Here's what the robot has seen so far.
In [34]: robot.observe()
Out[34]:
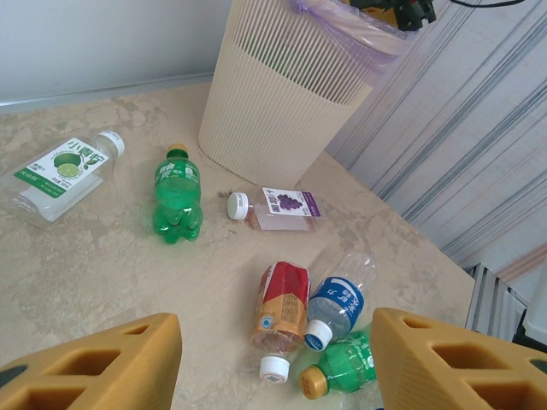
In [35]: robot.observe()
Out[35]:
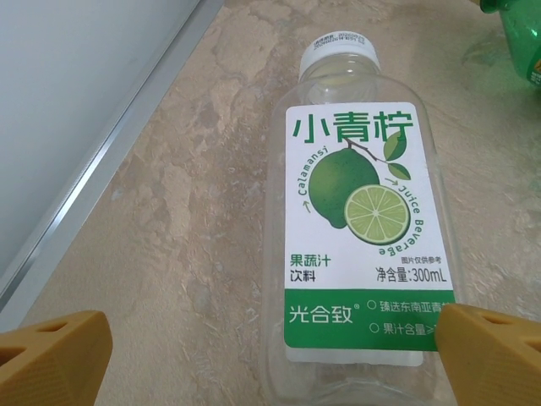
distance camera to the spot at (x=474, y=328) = 7.7 centimeters
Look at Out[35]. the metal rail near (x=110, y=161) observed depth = 22.1 centimeters
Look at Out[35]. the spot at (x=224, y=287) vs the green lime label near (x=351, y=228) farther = the spot at (x=224, y=287)
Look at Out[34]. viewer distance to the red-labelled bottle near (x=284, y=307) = 37.3 centimeters
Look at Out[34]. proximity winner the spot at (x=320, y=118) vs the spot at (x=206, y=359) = the spot at (x=206, y=359)
